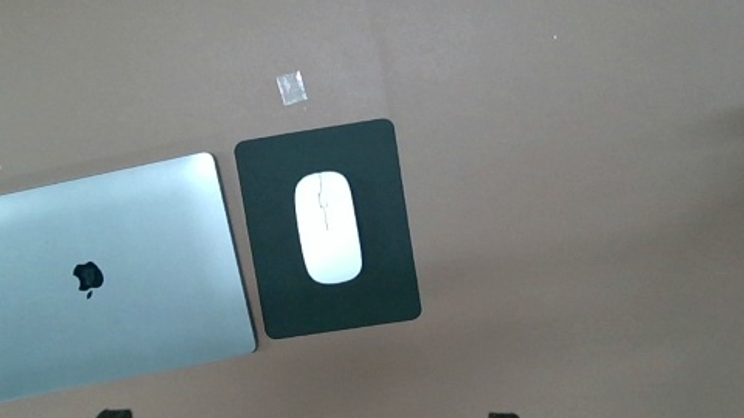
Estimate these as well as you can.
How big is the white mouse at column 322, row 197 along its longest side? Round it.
11 centimeters

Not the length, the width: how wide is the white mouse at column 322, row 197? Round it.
6 centimeters

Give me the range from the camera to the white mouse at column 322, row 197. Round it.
61 centimeters

